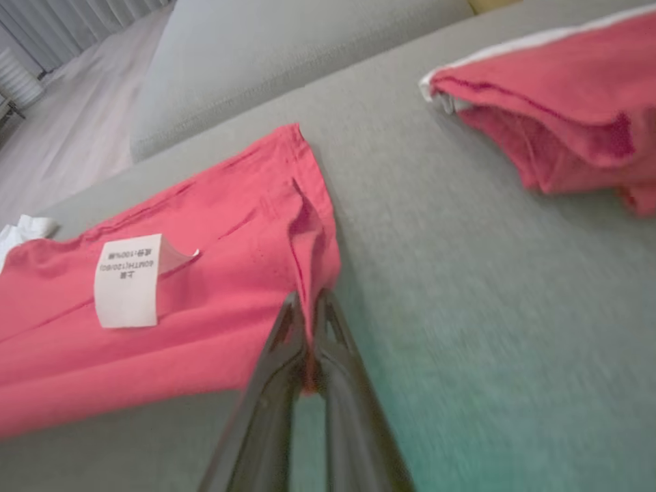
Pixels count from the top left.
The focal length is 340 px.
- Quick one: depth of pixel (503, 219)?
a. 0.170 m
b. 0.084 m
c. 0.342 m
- a
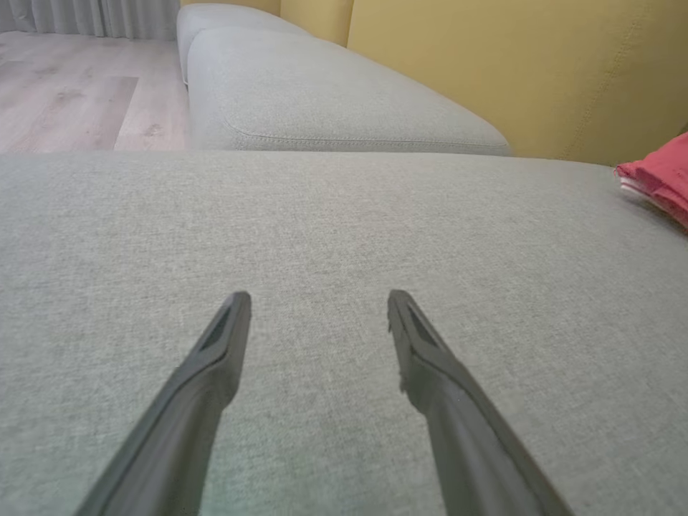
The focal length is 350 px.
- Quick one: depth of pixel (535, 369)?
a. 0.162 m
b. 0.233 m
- a
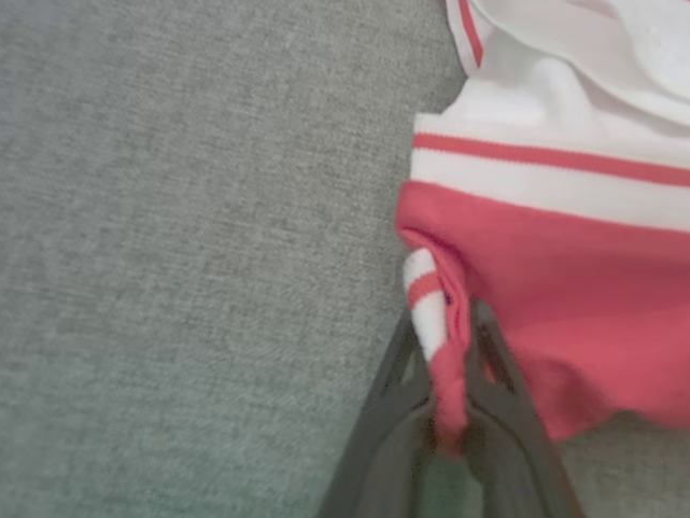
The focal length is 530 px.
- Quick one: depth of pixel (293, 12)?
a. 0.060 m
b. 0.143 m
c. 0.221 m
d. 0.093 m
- b
